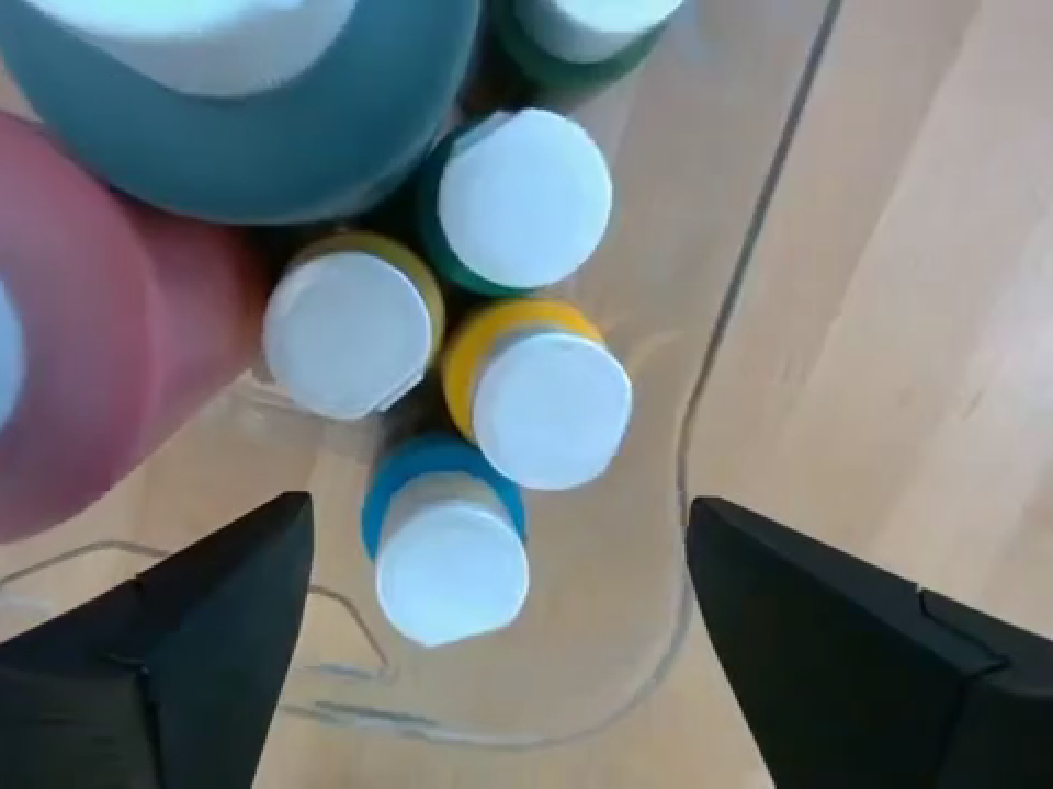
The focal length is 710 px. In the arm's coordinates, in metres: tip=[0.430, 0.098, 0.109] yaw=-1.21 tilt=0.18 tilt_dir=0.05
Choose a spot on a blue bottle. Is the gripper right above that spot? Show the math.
Blue bottle: at (444, 544)
Where the gripper would land: (489, 504)
Gap right in the image ≈ -0.008 m
Gap up in the image ≈ -0.007 m
Image right, in the arm's axes = (cos(yaw), sin(yaw)) = (cos(-1.21), sin(-1.21)) = (0.353, -0.936)
Image up, in the arm's axes = (-sin(yaw), cos(yaw)) = (0.936, 0.353)
Move = gap right · image right + gap up · image up = -0.008 · (0.353, -0.936) + (-0.007) · (0.936, 0.353) = (-0.009, 0.005) m
Target = tip + move = (0.430, 0.098) + (-0.009, 0.005) = (0.421, 0.103) m
Distance to move = √((-0.009)² + 0.005²) = 0.010 m
Lined up (within 0.02 m)? 0.010 < 0.02, so yes
